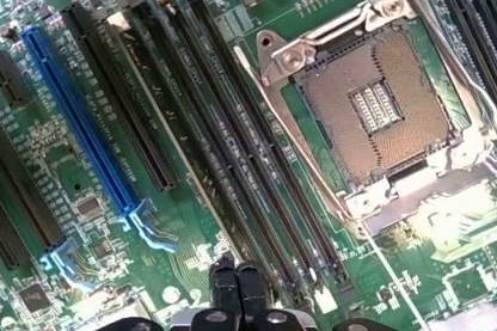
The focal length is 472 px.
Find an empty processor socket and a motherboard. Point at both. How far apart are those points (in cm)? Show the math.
Empty processor socket: at (372, 110), depth: about 20.2 cm
Motherboard: at (87, 183), depth: about 21.8 cm
Gap in the image plane: about 13.1 cm
Depth gap = 21.8 - 20.2 = 1.6 cm
Distance = sqrt(gap in the image plane^2 + depth gap^2) = sqrt(13.1^2 + 1.6^2) = 13.2 cm
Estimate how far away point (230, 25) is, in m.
0.20
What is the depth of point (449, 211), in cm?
20.5
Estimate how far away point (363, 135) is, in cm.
20.2
